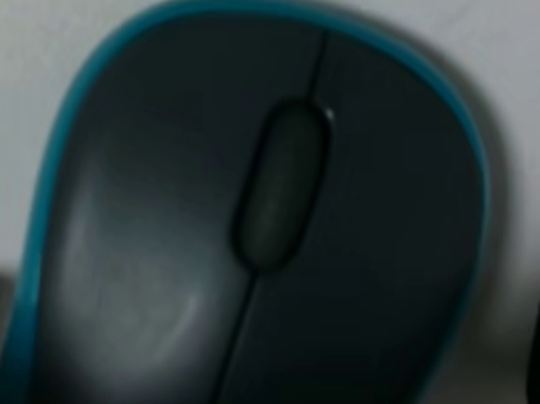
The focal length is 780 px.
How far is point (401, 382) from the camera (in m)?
0.09
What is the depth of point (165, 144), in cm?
8.8
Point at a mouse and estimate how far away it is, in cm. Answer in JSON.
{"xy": [253, 250], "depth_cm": 8.8}
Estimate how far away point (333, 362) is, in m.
0.09
